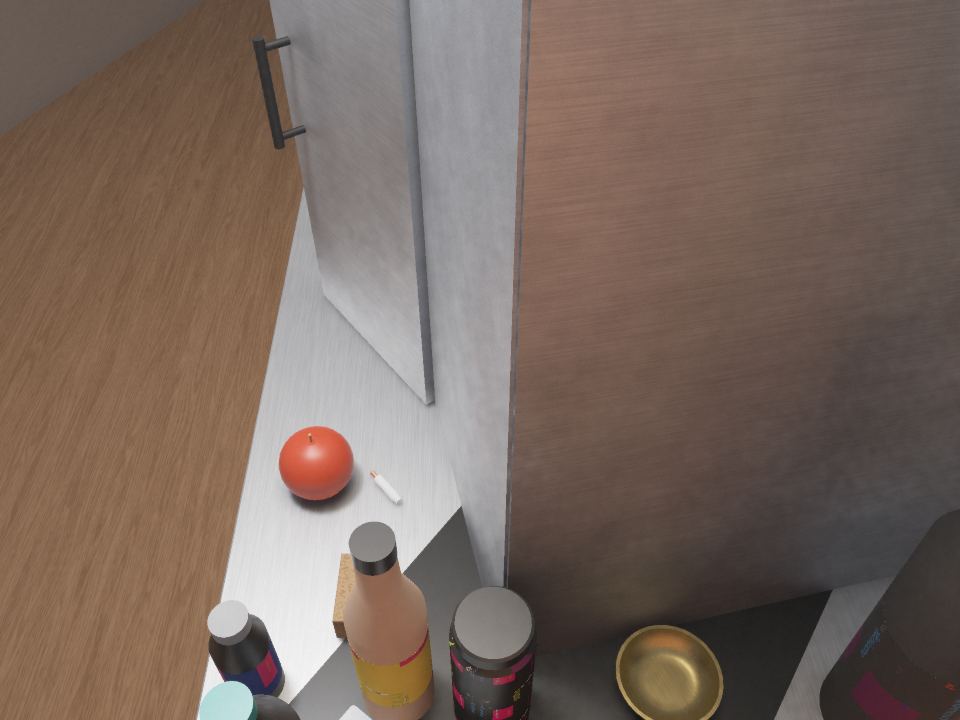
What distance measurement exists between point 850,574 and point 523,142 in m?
0.577

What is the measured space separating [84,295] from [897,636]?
2385 mm

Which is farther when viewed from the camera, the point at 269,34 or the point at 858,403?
the point at 269,34

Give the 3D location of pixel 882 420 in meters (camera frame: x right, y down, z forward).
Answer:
(0.279, 0.042, 0.568)

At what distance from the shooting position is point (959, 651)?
514mm

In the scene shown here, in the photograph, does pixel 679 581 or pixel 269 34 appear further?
pixel 269 34

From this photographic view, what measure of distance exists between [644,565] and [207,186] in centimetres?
253.2

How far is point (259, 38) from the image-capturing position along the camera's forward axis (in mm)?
764

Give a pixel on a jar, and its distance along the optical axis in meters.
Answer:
[492,655], 0.556 meters

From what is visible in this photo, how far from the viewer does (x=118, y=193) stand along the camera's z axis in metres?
2.783

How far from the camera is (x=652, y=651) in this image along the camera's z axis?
70.8 centimetres

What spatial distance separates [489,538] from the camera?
2.137 feet

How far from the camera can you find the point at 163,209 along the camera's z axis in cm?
271.7

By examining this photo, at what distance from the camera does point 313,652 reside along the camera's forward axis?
71.6 cm

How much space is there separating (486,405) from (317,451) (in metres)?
0.289

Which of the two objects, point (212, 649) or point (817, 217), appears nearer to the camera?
point (817, 217)

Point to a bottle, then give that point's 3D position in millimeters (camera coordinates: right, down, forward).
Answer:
(244, 649), at (-178, 219, 622)

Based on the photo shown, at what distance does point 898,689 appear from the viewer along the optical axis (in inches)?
22.56

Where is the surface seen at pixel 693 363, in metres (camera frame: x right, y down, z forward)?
(0.124, 0.002, 0.477)
